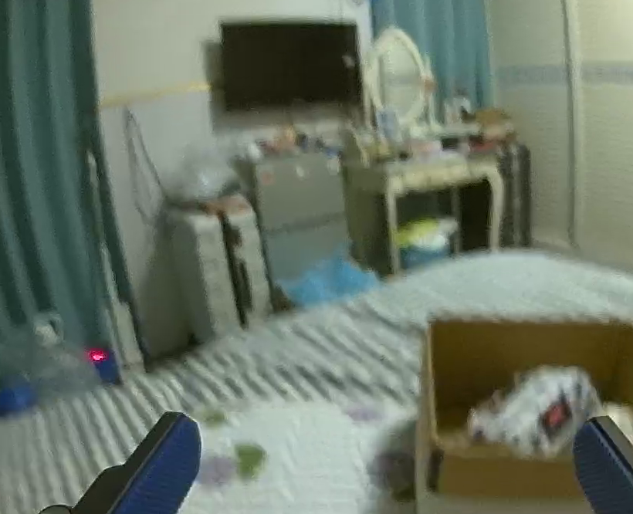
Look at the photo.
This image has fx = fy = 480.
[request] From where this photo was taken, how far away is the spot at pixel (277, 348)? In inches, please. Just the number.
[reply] 22.7
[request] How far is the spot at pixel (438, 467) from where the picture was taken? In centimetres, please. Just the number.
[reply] 26.4
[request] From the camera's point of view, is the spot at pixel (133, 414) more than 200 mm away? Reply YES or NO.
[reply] YES
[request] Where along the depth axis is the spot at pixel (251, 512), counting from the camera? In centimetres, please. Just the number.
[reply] 35.0
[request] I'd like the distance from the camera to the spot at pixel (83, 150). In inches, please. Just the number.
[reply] 74.0
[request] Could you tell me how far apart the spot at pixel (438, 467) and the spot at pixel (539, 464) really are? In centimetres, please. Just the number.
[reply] 6.4
